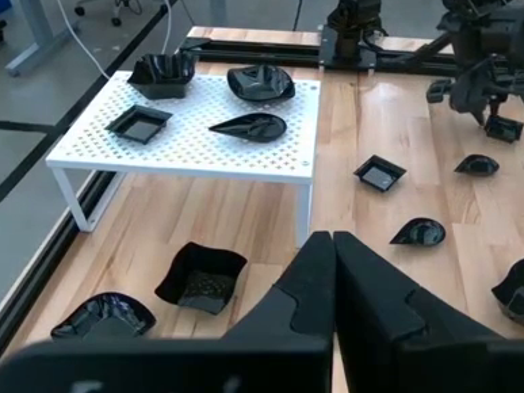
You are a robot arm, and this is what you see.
Side to side, the width of the glossy black dish at (199, 282) is about 3 inches.
Of the two, the glossy black dish at (199, 282) and the black square-ish plate at (379, 174), the one nearest the camera is the glossy black dish.
Measured in 3D, the distance from the black square-ish plate at (379, 174) to the small black plate at (142, 121) is 14 inches.
